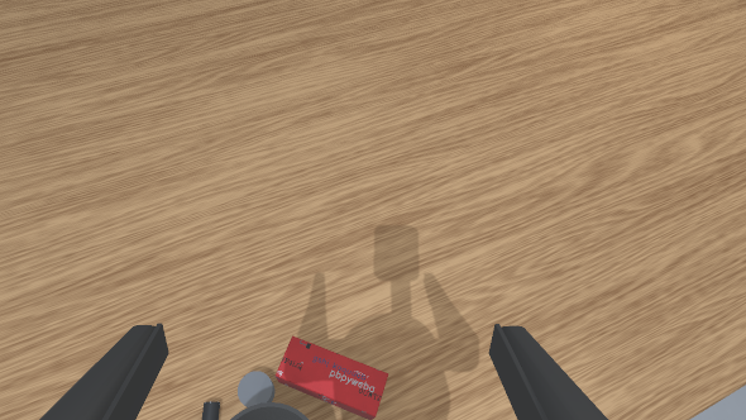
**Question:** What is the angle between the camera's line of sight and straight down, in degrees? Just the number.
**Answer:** 31

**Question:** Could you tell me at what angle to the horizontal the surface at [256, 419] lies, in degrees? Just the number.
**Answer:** 81

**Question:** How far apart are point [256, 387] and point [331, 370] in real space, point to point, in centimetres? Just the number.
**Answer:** 7

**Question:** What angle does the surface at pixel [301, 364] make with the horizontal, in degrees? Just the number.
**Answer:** 0

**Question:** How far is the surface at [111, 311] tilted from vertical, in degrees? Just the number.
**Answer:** 90

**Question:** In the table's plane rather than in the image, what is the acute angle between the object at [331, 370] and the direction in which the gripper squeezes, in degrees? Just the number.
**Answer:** 21

